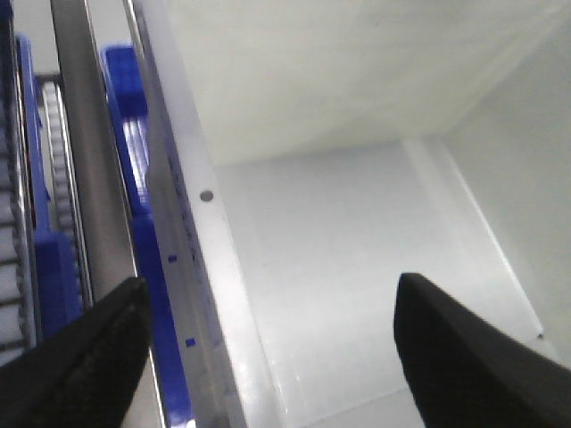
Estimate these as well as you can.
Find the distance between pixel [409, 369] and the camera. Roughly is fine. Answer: about 0.11 m
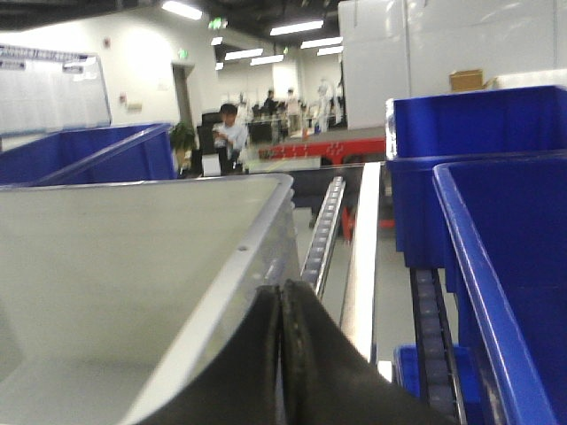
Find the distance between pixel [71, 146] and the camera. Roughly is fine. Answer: about 1.16 m
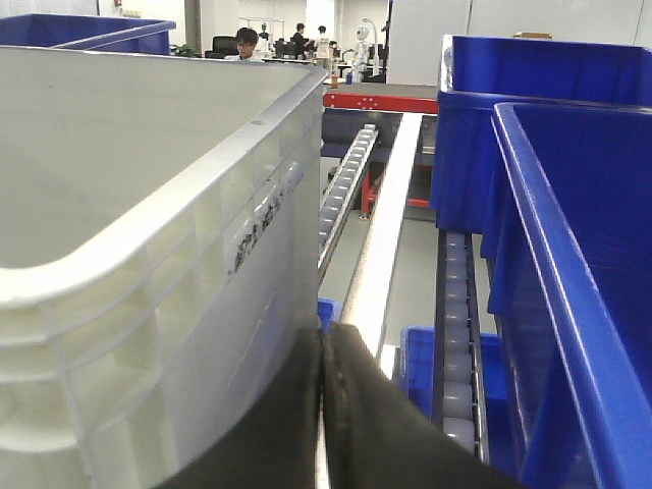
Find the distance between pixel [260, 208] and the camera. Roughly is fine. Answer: about 0.24 m
